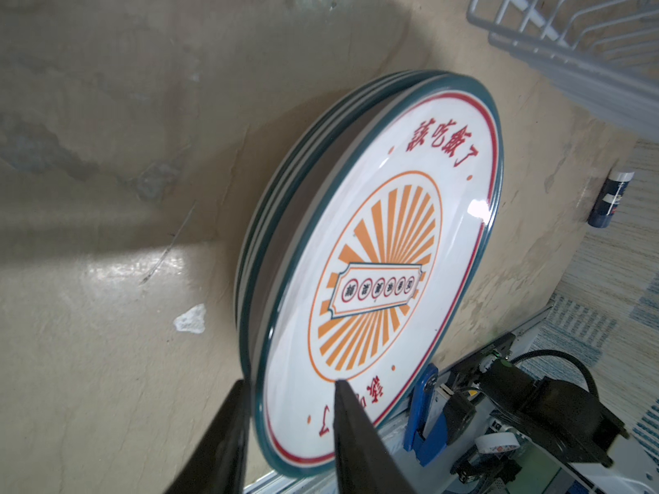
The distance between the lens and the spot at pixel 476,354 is 48.4 cm.
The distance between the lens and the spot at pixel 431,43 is 16.2 cm.
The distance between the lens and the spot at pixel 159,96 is 9.2 cm.
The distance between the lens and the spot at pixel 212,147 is 10.9 cm.
